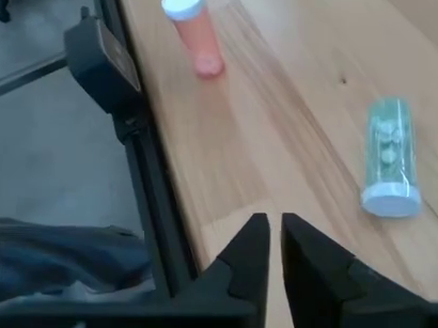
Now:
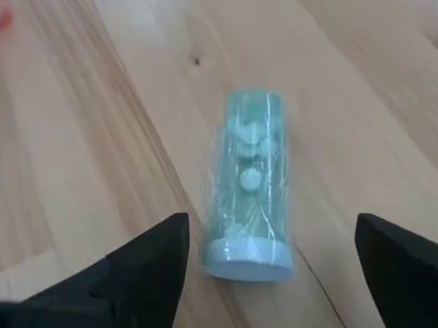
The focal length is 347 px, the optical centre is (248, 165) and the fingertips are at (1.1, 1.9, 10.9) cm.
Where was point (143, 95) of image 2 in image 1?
[311, 107]
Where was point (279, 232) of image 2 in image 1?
[411, 181]
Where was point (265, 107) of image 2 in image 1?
[396, 109]
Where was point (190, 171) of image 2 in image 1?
[348, 155]
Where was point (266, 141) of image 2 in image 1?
[398, 131]
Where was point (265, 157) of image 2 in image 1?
[399, 141]
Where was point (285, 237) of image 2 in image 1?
[415, 185]
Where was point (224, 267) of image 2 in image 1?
[375, 202]
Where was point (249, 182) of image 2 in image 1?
[388, 157]
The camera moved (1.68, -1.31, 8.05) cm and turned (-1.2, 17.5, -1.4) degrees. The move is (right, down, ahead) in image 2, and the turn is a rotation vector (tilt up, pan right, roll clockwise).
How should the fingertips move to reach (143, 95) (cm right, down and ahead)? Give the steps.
Match in image 1: (311, 107)
Lens distortion: small
With the camera's turn undone = (311, 107) rotated by (1.2, -17.5, 1.4) degrees = (206, 100)
Disparity in x = 206 - 143 = 63 px
Pixels from centre = 206 - 248 = -42 px
Depth = (focal length * move right - pixels from centre * move ahead) / disparity = (347 * 1.68 - (-42) * 8.05) / 63 = (582.96 - (-338.1)) / 63 = 921.06 / 63 = 14.6 cm
Right of the camera = (x - centre x) * depth / focal length = (143 - 248) * 14.6 / 347 = -4.4 cm
Down from the camera = (y - centre y) * depth / focal length = (95 - 165) * 14.6 / 347 = -2.9 cm
From the fingertips = (right, down, depth) - fingertips = (-4.4, -2.9, 14.6) - (1.1, 1.9, 10.9) = (-5.5, -4.8, 3.7) cm
Would closing now pinch that exact spot? no
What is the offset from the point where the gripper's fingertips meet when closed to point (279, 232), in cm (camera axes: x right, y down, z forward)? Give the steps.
Match in image 1: (411, 181)
Lens distortion: small
With the camera's turn undone = (411, 181) rotated by (1.2, -17.5, 1.4) degrees = (294, 175)
Disparity in y = 175 - 232 = -57 px
Pixels from centre = 175 - 165 = 10 px
Depth = (focal length * move down - pixels from centre * move ahead) / disparity = (347 * (-1.31) - 10 * 8.05) / (-57) = (-454.57 - 80.5) / (-57) = -535.07 / (-57) = 9.4 cm
Right of the camera = (x - centre x) * depth / focal length = (279 - 248) * 9.4 / 347 = 0.8 cm
Down from the camera = (y - centre y) * depth / focal length = (232 - 165) * 9.4 / 347 = 1.8 cm
From the fingertips = (right, down, depth) - fingertips = (0.8, 1.8, 9.4) - (1.1, 1.9, 10.9) = (-0.3, -0.1, -1.5) cm
Would closing now pinch that exact spot? yes
